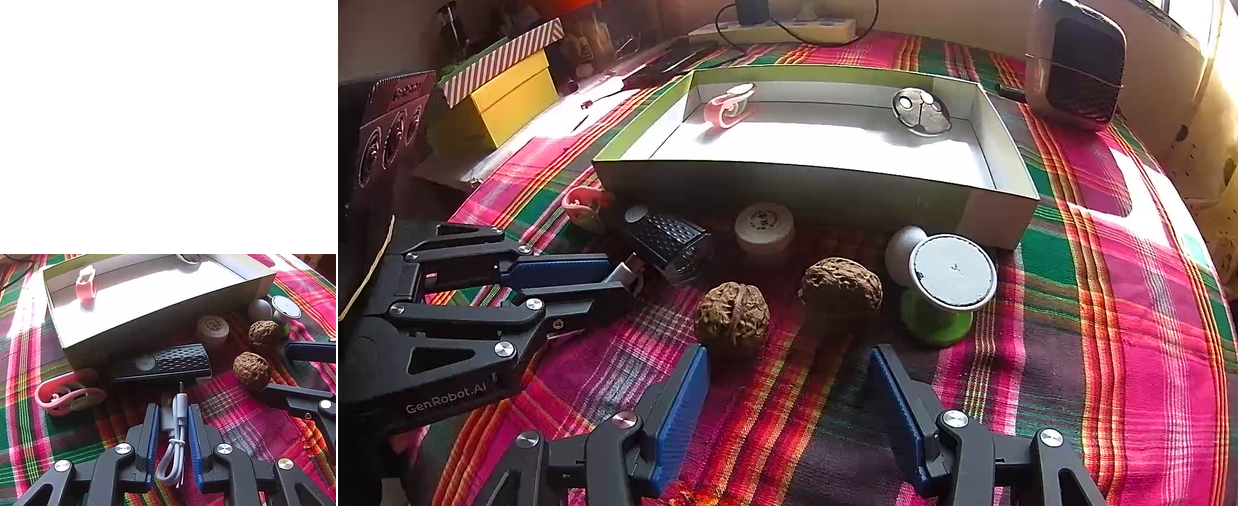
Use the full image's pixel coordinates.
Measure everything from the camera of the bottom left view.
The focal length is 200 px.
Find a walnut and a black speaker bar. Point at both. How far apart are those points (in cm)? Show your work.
Walnut: at (252, 368), depth ≈ 13.1 cm
Black speaker bar: at (166, 363), depth ≈ 12.9 cm
Difference in the image plane ≈ 5.9 cm
Depth difference = 13.1 - 12.9 = 0.2 cm
Distance = sqrt(difference in the image plane^2 + depth difference^2) = sqrt(5.9^2 + 0.2^2) = 5.9 cm
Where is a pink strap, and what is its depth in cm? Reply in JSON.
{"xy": [65, 394], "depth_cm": 12.1}
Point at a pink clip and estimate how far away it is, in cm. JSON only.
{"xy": [86, 286], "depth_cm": 18.5}
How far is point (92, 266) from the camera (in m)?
0.202
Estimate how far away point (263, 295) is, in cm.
22.5
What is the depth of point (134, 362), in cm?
12.8
